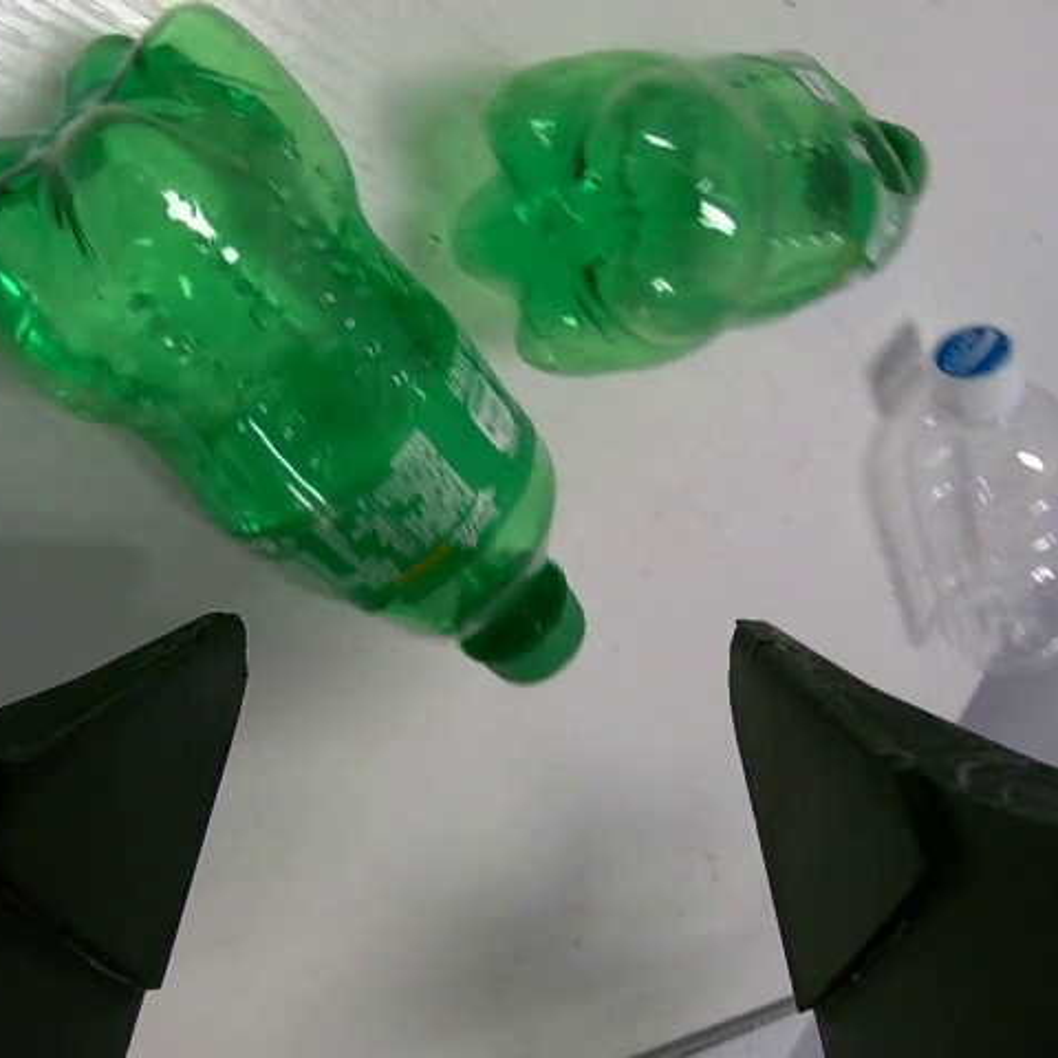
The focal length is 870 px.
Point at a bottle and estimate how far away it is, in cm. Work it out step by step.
Position in the image: (675, 199)
Edge pixels: (688, 60), (688, 349)
Size in the image = 349 - 60 = 289 px
Actual size: about 5.3 cm
Depth = focal length * actual size / size in the image = 870 * 5.3 / 289 = 16.0 cm
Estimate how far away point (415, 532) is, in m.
0.16
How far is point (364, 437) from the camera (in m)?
0.14
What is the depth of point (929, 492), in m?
0.39
